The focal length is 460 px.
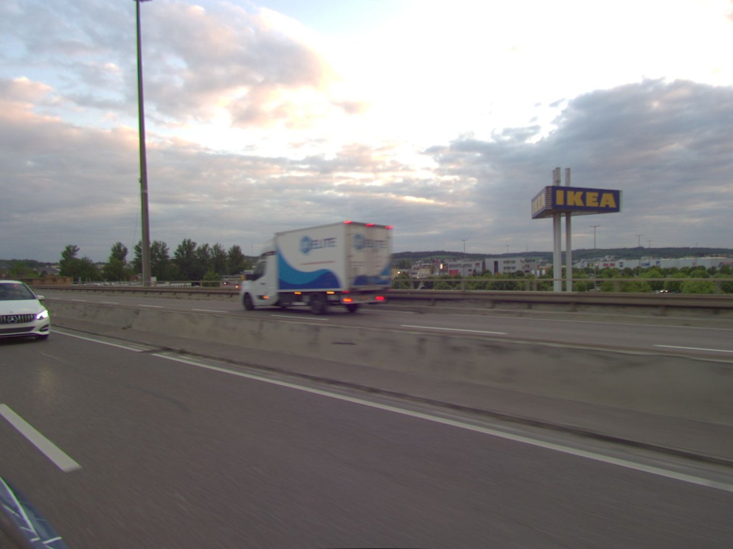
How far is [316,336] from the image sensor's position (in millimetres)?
7713

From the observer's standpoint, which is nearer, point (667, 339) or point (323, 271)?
point (667, 339)

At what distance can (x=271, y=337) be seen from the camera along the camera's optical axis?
8615 millimetres

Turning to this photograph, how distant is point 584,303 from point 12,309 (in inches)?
636

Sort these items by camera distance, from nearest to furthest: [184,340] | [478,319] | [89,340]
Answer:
[184,340]
[89,340]
[478,319]

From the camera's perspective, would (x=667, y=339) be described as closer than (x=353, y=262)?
Yes

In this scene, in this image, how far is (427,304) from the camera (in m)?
17.6

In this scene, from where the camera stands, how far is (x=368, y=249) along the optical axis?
14228 millimetres

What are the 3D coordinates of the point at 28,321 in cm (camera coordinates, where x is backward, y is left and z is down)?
(-1274, 925, 126)

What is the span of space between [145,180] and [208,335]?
4537 cm

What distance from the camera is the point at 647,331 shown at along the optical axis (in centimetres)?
1032

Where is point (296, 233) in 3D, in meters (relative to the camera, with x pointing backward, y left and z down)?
(-16.70, 2.55, -1.46)

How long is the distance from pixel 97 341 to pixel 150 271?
41.5 metres

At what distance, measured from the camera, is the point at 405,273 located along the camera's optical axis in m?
14.7

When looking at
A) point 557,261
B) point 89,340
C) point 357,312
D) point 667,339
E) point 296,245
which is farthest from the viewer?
point 557,261

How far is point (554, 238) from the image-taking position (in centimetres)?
6560

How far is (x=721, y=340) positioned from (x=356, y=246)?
31.3 feet

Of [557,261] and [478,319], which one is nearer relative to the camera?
[478,319]

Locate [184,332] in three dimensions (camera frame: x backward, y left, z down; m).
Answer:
(-10.88, 4.27, 1.33)

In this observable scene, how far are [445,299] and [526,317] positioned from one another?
3.41 meters

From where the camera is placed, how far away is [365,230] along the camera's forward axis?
1433 centimetres

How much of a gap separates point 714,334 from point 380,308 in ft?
31.9

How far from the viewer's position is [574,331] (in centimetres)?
1054
